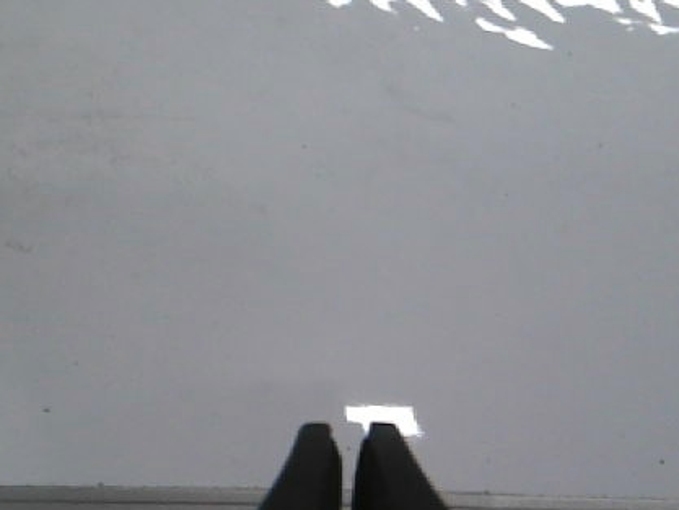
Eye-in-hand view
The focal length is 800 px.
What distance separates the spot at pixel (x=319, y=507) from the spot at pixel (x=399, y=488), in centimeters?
1.0 cm
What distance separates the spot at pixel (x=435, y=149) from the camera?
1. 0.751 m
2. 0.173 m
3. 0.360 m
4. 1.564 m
2
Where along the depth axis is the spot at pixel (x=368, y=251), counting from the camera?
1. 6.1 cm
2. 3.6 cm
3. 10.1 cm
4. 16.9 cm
4
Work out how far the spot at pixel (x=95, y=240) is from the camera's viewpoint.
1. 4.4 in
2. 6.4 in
2
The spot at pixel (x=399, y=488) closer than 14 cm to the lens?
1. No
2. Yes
2
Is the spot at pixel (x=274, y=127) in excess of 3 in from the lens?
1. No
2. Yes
2
